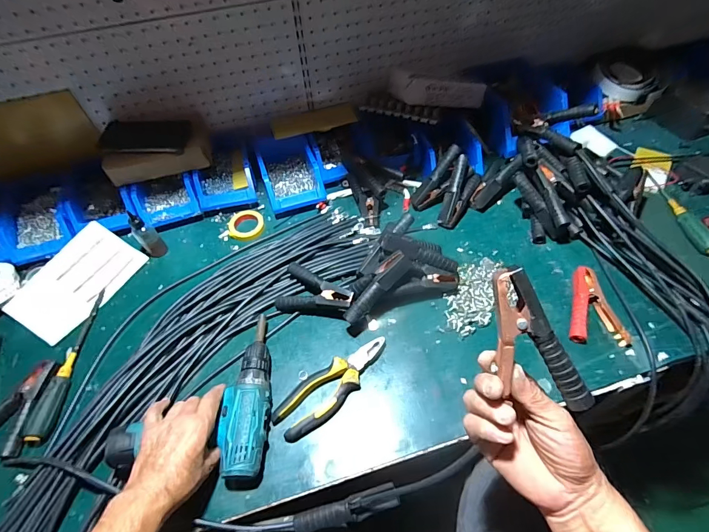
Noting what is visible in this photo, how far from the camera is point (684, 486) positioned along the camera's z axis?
107.3 centimetres

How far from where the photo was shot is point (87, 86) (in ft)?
2.273

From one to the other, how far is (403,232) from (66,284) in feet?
2.064

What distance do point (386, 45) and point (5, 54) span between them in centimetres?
69.0

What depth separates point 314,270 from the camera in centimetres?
67.6

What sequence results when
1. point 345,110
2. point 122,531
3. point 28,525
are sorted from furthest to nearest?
point 345,110 > point 28,525 > point 122,531

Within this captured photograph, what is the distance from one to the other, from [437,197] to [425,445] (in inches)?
18.25

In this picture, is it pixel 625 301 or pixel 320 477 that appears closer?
pixel 320 477

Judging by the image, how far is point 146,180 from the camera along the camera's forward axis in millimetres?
765

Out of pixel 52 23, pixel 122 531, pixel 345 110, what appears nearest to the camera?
pixel 122 531

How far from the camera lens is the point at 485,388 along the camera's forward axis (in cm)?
32.3

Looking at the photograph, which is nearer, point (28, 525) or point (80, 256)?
point (28, 525)

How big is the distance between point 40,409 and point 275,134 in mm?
624

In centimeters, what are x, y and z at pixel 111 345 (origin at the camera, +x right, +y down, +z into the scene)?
(-40.7, 13.3, 62.1)

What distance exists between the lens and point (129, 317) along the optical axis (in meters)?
0.655

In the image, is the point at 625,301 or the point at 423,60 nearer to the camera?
the point at 625,301

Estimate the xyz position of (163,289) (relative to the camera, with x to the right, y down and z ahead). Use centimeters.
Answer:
(-35.4, 4.5, 68.8)

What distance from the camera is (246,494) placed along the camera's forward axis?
48.6 cm

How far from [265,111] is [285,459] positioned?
69.9 centimetres

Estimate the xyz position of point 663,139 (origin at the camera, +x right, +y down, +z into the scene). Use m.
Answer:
(0.725, -0.296, 0.868)

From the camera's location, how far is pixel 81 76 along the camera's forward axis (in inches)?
26.69

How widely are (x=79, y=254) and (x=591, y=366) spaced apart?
91.8cm

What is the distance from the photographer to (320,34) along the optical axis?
73.4cm
